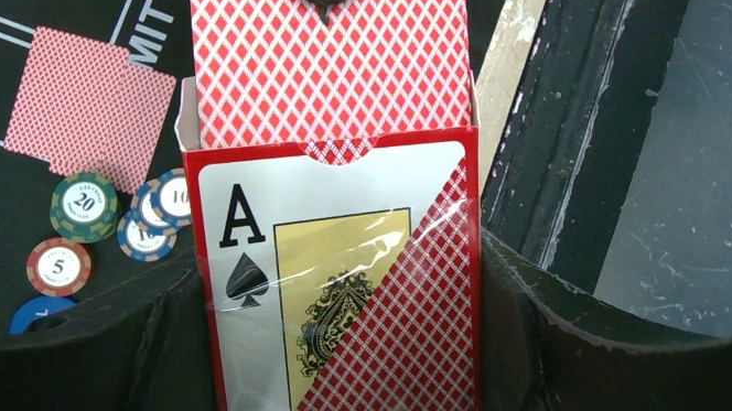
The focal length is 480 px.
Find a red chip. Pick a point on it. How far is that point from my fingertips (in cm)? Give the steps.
Where the fingertips would meet: pixel (357, 228), depth ≈ 14.8 cm
Red chip: pixel (58, 259), depth ≈ 31.3 cm
Forward = object depth - fingertip depth = 31.3 - 14.8 = 16.5 cm
Right of the fingertips ≈ -20.9 cm
Down from the fingertips ≈ 4.8 cm
Distance = √(forward² + right² + down²) = √(16.5² + (-20.9)² + 4.8²) = 27.1 cm
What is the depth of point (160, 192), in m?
0.325
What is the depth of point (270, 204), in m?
0.099
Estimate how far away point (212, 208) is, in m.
0.096
